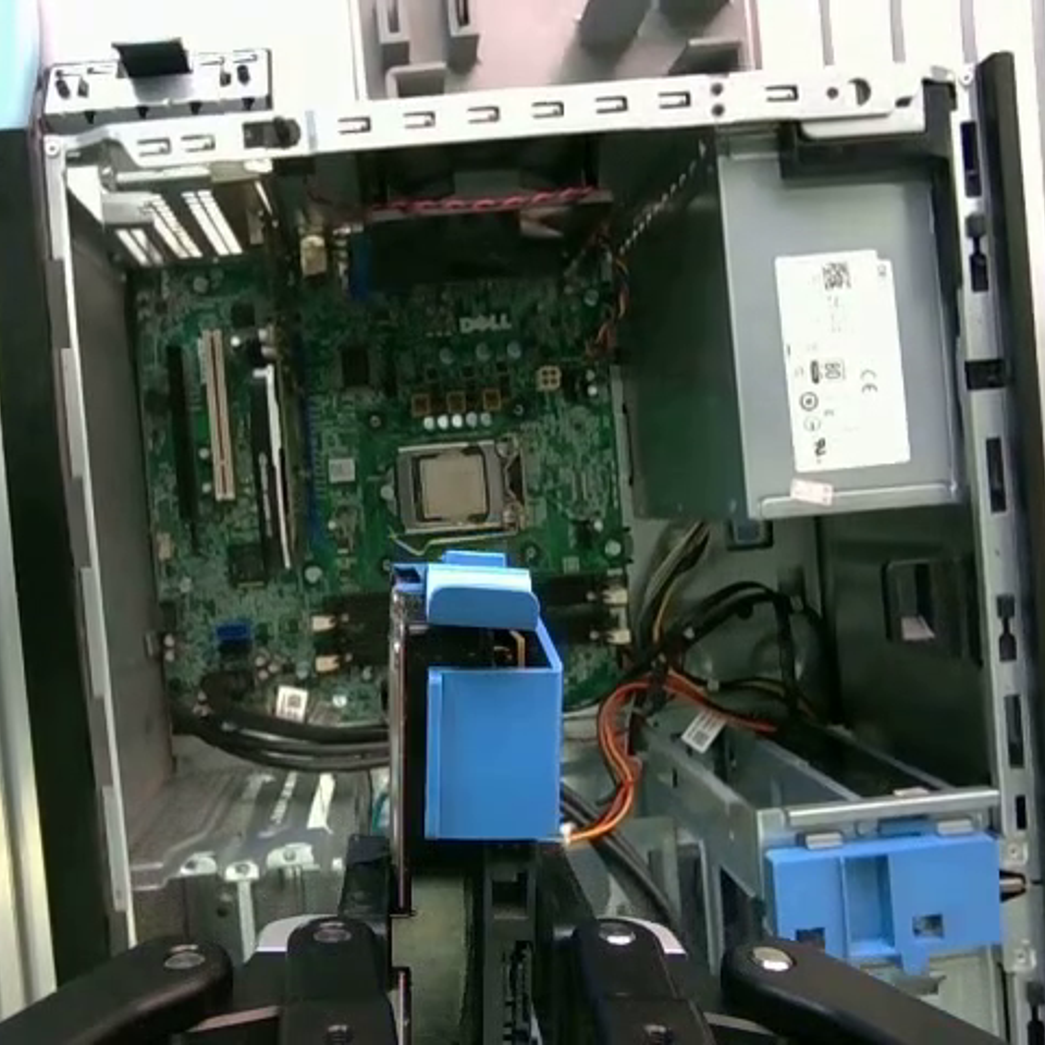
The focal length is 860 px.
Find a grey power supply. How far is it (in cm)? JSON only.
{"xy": [834, 347], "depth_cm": 31.0}
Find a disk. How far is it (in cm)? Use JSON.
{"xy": [484, 719], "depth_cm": 12.3}
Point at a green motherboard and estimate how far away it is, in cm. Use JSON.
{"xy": [410, 390], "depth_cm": 44.7}
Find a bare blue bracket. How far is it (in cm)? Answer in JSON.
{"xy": [887, 880], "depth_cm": 30.1}
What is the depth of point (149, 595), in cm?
43.3
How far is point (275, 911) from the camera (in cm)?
31.1
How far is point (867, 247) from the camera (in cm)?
31.0
